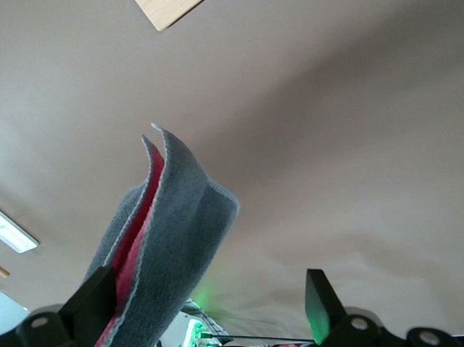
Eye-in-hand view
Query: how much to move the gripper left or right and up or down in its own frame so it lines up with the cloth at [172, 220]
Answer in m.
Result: left by 0.022 m, then up by 0.025 m
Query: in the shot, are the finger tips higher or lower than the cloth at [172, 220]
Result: lower
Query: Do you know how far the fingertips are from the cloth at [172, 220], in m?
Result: 0.035 m
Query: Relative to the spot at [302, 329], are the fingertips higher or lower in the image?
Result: higher
